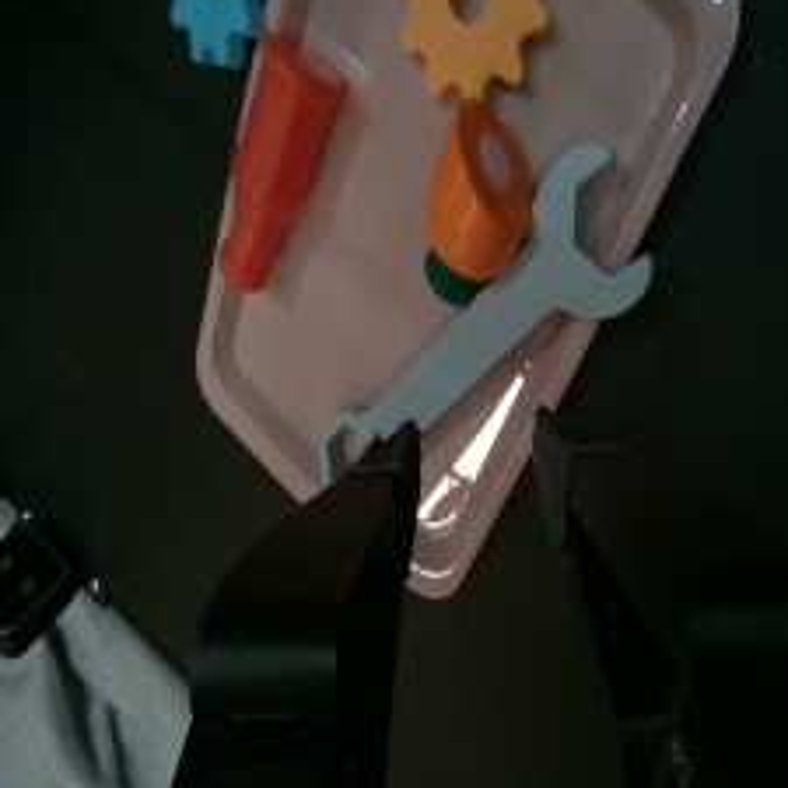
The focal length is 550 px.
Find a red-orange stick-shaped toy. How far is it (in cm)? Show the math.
Location: (274, 159)
Edges: (236, 154), (318, 174)
Size in the image = sqrt((318 - 236)^2 + (174 - 154)^2) = 84 px
Real size ≈ 3.1 cm
Depth = focal length * real size / size in the image = 550 * 3.1 / 84 = 20.3 cm
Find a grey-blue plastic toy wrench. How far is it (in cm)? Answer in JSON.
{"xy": [488, 323], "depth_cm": 20.7}
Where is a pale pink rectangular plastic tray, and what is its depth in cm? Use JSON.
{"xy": [667, 36], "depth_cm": 17.5}
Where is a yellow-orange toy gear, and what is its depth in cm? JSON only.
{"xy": [474, 1], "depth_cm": 18.8}
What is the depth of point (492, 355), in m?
0.210
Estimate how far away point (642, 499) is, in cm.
9.5
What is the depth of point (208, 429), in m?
0.283
